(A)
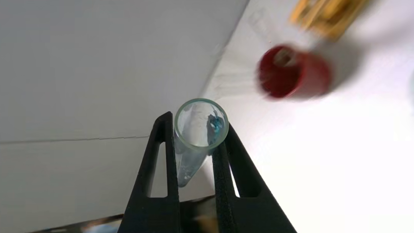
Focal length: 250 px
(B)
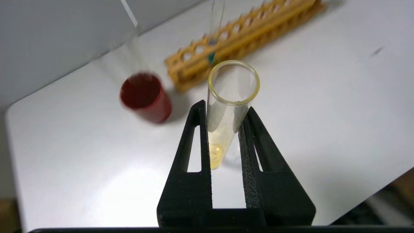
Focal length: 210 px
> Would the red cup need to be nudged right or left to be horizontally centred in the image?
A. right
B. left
A.
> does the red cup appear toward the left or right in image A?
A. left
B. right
B.
